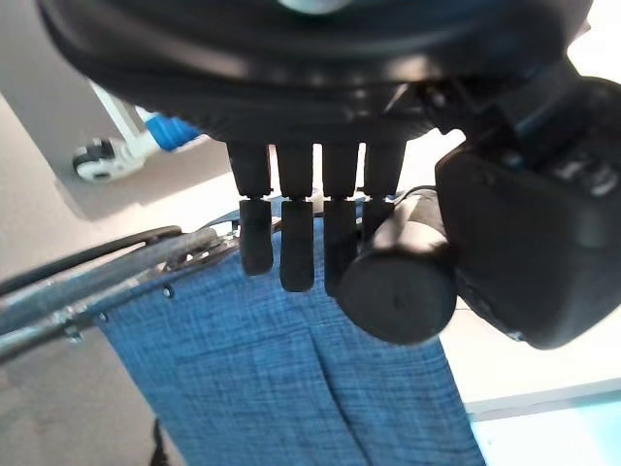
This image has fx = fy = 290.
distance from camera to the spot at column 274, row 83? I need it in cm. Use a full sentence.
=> From where the picture was taken, the spot at column 274, row 83 is about 6 centimeters away.
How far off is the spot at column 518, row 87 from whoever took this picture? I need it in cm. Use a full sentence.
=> The camera is separated from the spot at column 518, row 87 by 6 centimeters.
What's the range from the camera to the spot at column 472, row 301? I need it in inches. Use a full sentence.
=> Seen from the camera, the spot at column 472, row 301 lies at a depth of 3 inches.
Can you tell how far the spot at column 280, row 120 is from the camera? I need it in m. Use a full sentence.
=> The distance from the camera to the spot at column 280, row 120 is 0.08 meters.
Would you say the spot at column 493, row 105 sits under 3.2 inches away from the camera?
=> Yep
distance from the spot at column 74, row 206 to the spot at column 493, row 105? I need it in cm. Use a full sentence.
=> Between the spot at column 74, row 206 and the spot at column 493, row 105, the distance is 78 centimeters.
